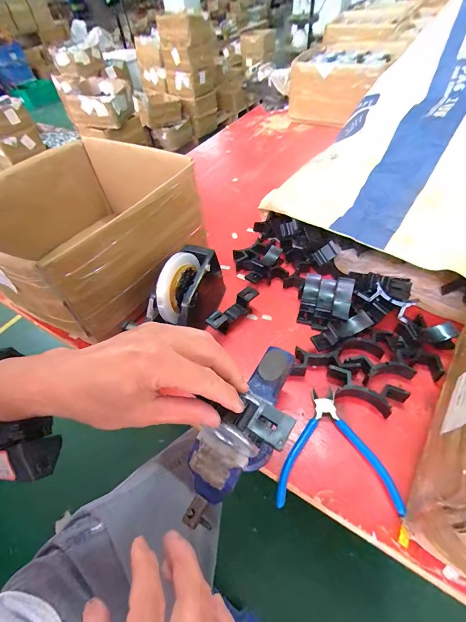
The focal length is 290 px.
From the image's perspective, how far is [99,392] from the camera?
197 millimetres

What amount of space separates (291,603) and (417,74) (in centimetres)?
156.6

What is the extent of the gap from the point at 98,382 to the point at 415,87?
2.719 feet

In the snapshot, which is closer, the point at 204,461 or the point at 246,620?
the point at 204,461

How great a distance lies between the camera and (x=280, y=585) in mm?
1027

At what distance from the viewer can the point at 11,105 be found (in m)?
1.73

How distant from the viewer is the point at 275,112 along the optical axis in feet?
3.85

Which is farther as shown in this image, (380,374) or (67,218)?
(67,218)

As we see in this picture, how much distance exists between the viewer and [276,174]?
84.3 cm

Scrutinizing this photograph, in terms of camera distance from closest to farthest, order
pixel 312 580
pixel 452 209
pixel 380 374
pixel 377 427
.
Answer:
pixel 377 427 → pixel 380 374 → pixel 452 209 → pixel 312 580

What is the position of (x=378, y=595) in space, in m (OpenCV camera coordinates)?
(0.459, 0.897, 0.908)

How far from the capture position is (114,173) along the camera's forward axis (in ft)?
1.88

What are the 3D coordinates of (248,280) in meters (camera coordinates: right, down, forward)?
(0.030, -0.057, 0.545)

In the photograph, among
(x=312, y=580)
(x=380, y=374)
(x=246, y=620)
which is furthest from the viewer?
(x=312, y=580)

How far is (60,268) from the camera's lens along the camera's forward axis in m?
0.35

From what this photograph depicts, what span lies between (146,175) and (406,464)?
25.50 inches

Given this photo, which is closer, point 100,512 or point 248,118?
point 100,512

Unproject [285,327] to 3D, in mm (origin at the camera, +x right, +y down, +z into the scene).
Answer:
(88, 28, 482)

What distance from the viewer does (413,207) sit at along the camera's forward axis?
476 mm

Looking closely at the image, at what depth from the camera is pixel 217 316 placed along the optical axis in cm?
45.9

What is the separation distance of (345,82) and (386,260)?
0.72 m

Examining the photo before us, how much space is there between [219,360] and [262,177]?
743 mm

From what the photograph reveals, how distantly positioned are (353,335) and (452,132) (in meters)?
0.42
